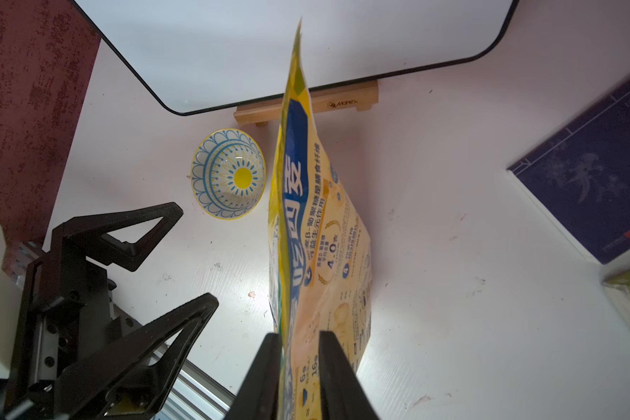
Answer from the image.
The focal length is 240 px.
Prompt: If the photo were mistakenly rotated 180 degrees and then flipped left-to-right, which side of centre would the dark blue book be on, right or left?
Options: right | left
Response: right

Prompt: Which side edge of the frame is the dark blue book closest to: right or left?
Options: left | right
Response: right

